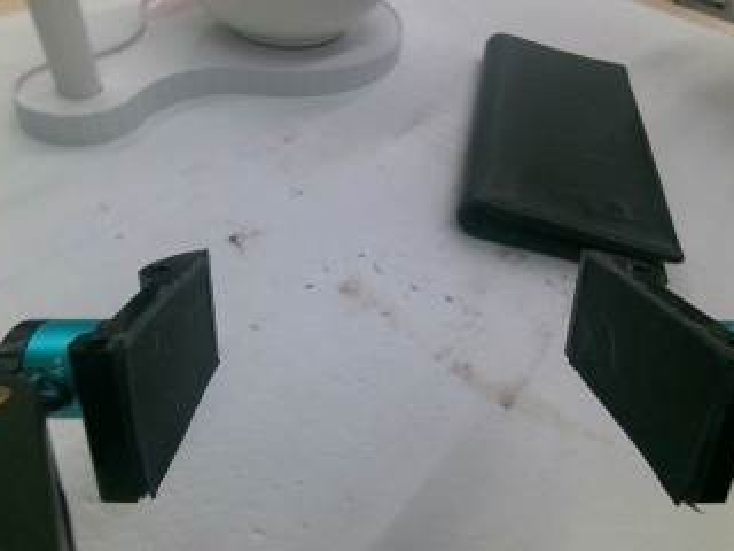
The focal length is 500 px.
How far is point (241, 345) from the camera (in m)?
0.171
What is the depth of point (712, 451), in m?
0.068
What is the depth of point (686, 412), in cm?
7.2
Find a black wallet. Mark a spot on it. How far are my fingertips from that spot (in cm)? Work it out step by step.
Where the fingertips would meet: pixel (391, 308), depth ≈ 11.4 cm
Black wallet: pixel (563, 187), depth ≈ 22.2 cm
Ahead = object depth − fingertip depth = 22.2 − 11.4 = 10.8 cm
Right of the fingertips ≈ 8.6 cm
Down from the fingertips ≈ -4.7 cm
Distance = √(ahead² + right² + down²) = √(10.8² + 8.6² + (-4.7)²) = 14.6 cm
